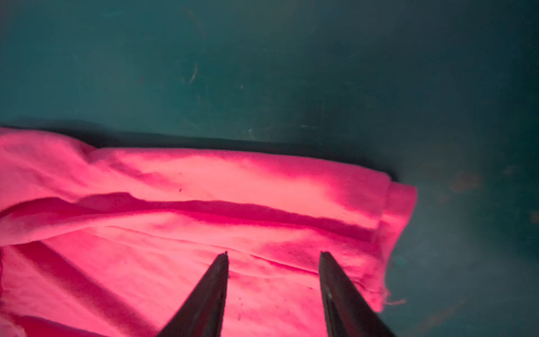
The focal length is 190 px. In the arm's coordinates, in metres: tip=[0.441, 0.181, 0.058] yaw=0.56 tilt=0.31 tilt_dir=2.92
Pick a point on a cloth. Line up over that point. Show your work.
Cloth: pixel (118, 222)
Spot straight below the gripper: (277, 232)
Offset right in the picture ≈ -0.123 m
Offset up in the picture ≈ -0.007 m (measured parallel to the ground, though from here the point appears above the landing spot)
Picture right, in the arm's axes = (cos(yaw), sin(yaw)) = (cos(0.56), sin(0.56)) = (0.847, 0.531)
Picture up, in the arm's axes = (-sin(yaw), cos(yaw)) = (-0.531, 0.847)
Move = offset right * picture right + offset up * picture up = -0.123 * (0.847, 0.531) + (-0.007) * (-0.531, 0.847) = (-0.100, -0.071) m
Target = tip + move = (0.441, 0.181) + (-0.100, -0.071) = (0.341, 0.110) m
Length of the move = sqrt((-0.100)^2 + (-0.071)^2) = 0.123 m
Lined up already (within 0.02 m)? 0.123 >= 0.02, so no
